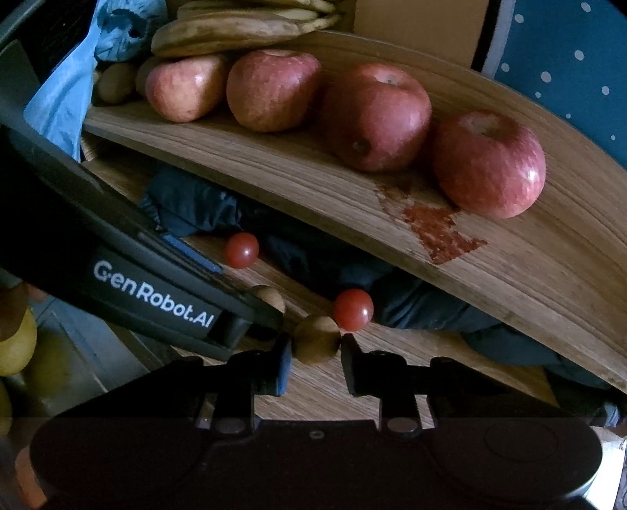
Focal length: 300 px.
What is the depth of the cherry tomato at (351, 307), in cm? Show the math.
Actual span ≈ 2.4 cm
Opposite edges: (340, 293), (365, 326)
Span in pixels = sqrt((365 - 340)^2 + (326 - 293)^2) = 41 px
Depth = focal length * actual span / span in pixels = 300 * 2.4 / 41 = 17.6 cm
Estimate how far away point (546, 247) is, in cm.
14.3
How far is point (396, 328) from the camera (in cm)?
18.3
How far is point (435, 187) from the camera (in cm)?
16.2
